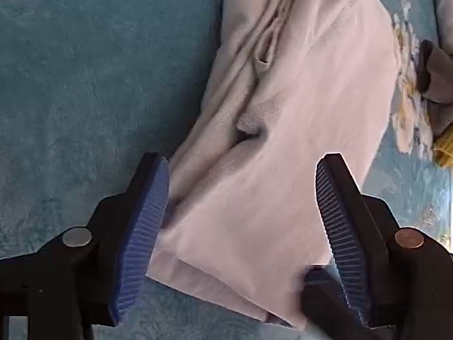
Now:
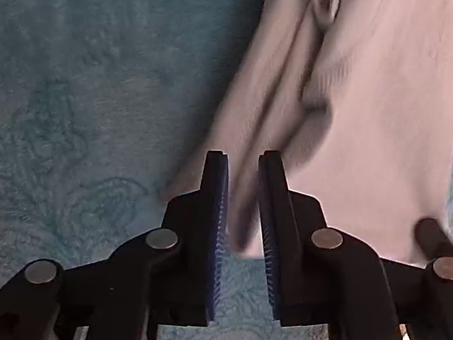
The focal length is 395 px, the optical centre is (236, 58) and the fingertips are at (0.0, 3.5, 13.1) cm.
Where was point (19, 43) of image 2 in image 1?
[22, 172]
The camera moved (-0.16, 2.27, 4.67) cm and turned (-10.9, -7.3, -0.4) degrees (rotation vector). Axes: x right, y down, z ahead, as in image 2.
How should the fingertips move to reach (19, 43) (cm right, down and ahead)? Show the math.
Match in image 1: (22, 172)
Lens distortion: too large to triangulate
Depth by eye ≈ 11.2 cm
Right of the camera ≈ -6.9 cm
Down from the camera ≈ -0.5 cm
Offset = (right, down, depth) - fingertips = (-6.9, -0.5, 11.2) - (0.0, 3.5, 13.1) = (-6.9, -4.0, -1.9) cm
Between the fingers? no
